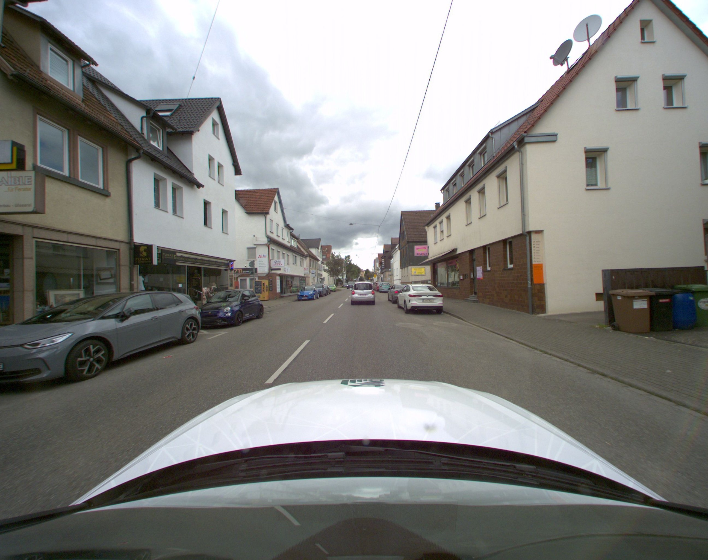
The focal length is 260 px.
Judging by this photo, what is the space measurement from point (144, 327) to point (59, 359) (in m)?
1.63

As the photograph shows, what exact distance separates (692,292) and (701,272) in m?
1.37

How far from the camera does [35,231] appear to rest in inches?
296

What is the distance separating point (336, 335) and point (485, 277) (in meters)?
10.0

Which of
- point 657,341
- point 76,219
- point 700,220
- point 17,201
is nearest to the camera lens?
point 657,341

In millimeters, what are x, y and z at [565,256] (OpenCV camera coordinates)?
(7838, -819, 10060)

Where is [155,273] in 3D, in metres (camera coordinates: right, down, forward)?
(-13.20, -0.35, 17.17)

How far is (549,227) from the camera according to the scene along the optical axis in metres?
10.1

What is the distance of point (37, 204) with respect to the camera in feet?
21.3

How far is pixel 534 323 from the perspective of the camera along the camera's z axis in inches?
339

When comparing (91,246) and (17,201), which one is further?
(91,246)

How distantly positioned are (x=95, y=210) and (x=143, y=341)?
6627 mm

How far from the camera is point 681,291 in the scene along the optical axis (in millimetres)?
6643

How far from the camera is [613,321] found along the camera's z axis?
720cm

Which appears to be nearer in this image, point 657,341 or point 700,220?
point 657,341

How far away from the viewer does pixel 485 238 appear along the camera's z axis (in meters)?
13.8

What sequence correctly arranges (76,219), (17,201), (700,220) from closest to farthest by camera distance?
(17,201)
(76,219)
(700,220)

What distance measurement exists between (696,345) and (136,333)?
11.6 metres

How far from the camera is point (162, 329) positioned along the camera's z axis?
6562 mm

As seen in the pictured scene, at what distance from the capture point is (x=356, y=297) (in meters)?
17.3

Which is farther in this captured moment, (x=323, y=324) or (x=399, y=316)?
(x=399, y=316)

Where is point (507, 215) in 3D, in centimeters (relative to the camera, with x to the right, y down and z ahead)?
(653, -273, 1164)

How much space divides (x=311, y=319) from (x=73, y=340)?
7.27 meters
